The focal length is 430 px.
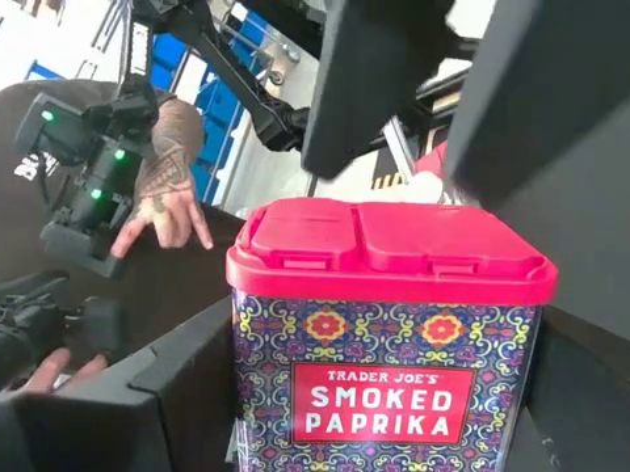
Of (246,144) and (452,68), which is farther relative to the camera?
(246,144)

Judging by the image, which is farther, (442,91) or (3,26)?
(3,26)

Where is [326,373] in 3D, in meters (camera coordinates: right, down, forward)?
(0.002, 0.027, 0.084)

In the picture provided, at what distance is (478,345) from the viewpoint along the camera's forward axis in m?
0.081

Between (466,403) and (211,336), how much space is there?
0.173ft

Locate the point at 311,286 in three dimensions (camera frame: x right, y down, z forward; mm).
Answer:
(0, 9, 77)

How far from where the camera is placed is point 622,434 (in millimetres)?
65

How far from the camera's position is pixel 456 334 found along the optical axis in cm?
8.0

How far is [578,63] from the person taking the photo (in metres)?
0.059

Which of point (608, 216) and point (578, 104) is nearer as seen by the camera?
point (578, 104)

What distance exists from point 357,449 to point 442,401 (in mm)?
21

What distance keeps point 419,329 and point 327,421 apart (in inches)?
1.10

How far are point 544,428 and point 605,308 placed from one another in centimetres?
36.0

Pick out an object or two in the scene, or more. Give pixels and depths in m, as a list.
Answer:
- smoked paprika tin (390, 348): 0.081 m

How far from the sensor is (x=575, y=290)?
39.8cm

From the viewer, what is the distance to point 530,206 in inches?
18.54

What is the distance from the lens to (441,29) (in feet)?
0.474

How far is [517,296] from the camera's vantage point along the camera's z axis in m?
0.076
